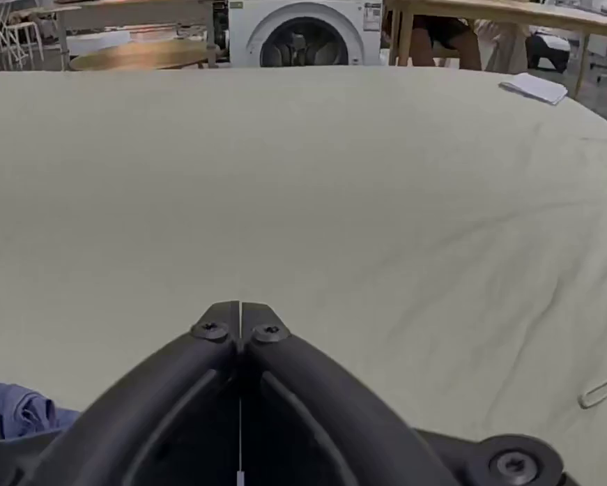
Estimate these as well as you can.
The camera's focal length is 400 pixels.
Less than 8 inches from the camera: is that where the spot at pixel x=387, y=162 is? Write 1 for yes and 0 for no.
0
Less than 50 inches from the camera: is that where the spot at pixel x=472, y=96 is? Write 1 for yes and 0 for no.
1
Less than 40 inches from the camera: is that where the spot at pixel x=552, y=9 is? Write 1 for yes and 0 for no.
0
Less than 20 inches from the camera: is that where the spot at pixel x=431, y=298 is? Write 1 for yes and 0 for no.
1
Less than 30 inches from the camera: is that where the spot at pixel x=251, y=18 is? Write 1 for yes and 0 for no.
0
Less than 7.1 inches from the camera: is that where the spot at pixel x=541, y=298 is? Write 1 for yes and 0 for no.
0
